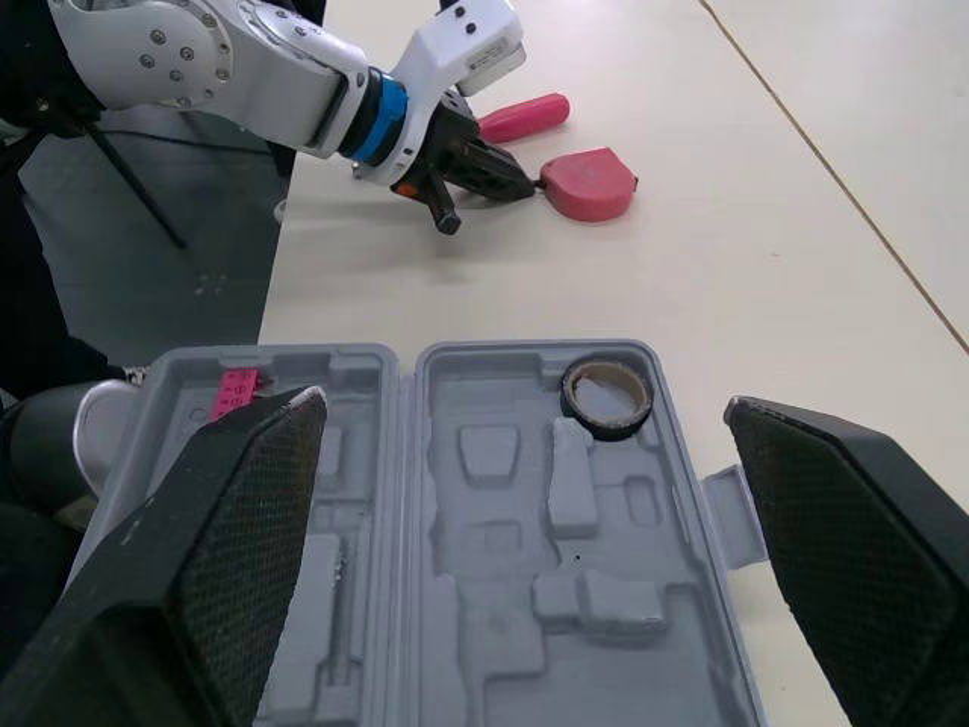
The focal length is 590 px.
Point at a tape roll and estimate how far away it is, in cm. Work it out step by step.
Pixel: (603, 374)
Edges: (568, 369), (640, 423)
Apparent size = √((640 − 568)² + (423 − 369)²) = 90 px
Real size ≈ 4.3 cm
Depth = focal length × real size ÷ apparent size = 590 × 4.3 ÷ 90 = 28.2 cm
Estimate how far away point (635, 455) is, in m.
0.273
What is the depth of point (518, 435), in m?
0.280
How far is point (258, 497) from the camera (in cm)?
7.1
